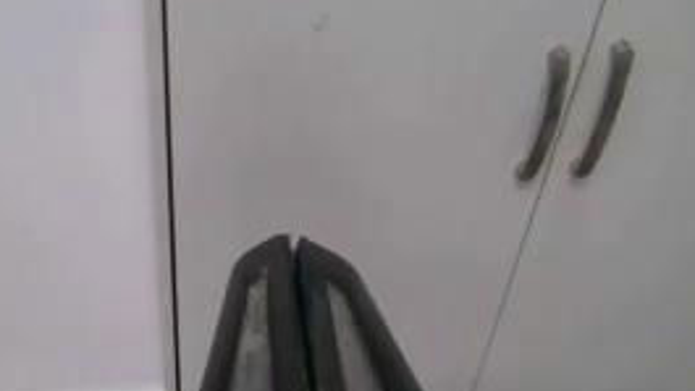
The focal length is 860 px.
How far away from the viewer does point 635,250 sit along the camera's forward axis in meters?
0.571

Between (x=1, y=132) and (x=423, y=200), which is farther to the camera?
(x=1, y=132)

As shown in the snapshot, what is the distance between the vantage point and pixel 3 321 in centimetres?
83.1

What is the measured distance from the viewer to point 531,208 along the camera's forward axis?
53.2 cm

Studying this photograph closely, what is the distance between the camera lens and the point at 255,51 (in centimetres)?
42.1

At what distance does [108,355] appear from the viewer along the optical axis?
88.8cm

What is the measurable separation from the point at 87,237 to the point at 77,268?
0.142 feet

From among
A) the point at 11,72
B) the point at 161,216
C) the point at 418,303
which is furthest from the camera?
the point at 11,72

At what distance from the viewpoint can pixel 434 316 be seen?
1.886 feet

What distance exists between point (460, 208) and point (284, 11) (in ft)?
0.558

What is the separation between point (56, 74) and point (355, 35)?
34.6 centimetres

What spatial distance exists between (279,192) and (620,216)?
0.214 m

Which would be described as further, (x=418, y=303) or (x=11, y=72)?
(x=11, y=72)

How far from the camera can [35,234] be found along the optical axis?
771mm

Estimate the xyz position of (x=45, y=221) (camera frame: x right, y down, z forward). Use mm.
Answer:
(-278, 23, 765)

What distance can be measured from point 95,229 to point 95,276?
6.0cm

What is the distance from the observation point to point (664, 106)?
0.504 m

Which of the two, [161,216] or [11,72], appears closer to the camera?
[161,216]

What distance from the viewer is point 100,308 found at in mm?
845

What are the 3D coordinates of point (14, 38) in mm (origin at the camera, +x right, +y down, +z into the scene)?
(-259, -123, 655)

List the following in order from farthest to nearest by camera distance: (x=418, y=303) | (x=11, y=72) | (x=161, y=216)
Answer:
(x=11, y=72) → (x=418, y=303) → (x=161, y=216)

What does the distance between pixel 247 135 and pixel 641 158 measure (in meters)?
0.230

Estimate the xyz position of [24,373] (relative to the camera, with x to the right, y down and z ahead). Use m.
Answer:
(-0.351, 0.192, 0.882)
